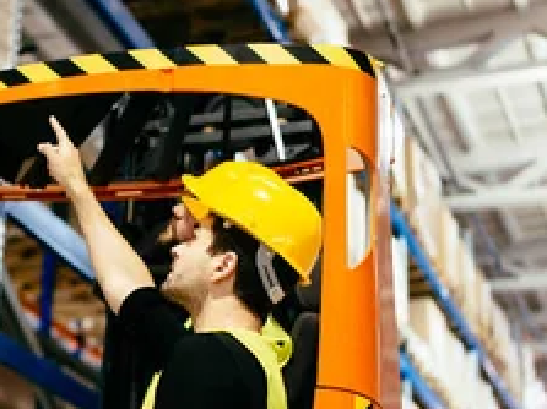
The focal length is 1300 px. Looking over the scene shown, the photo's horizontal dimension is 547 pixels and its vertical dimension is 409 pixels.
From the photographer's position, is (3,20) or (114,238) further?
(3,20)

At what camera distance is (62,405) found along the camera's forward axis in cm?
824

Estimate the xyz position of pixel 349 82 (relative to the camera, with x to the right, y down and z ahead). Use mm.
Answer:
(167, -271, 2944)

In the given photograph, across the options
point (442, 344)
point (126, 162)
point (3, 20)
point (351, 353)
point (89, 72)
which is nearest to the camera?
point (351, 353)

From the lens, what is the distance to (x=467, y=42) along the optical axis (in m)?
11.3

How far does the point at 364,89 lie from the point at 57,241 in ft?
10.9

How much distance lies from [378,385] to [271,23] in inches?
190

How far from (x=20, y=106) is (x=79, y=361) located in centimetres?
607

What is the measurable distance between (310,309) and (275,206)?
476 mm

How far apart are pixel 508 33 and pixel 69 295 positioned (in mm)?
4275

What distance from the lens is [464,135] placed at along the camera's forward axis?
1305cm

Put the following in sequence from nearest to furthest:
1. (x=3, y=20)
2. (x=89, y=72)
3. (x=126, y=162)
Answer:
(x=89, y=72), (x=126, y=162), (x=3, y=20)

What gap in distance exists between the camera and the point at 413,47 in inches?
446

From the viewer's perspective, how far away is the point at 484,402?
1127 cm

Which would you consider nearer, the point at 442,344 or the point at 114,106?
the point at 114,106

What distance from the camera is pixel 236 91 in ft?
9.73

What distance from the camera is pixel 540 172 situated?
12593 mm

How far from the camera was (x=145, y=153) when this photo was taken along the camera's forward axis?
368 centimetres

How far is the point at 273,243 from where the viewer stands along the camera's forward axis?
252 cm

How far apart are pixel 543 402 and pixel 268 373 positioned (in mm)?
13405

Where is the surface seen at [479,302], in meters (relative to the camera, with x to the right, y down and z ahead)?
(1.80, 0.87, 11.59)

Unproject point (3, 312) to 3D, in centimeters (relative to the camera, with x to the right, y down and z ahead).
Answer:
(-152, 61, 724)

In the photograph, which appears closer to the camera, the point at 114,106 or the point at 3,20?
the point at 114,106
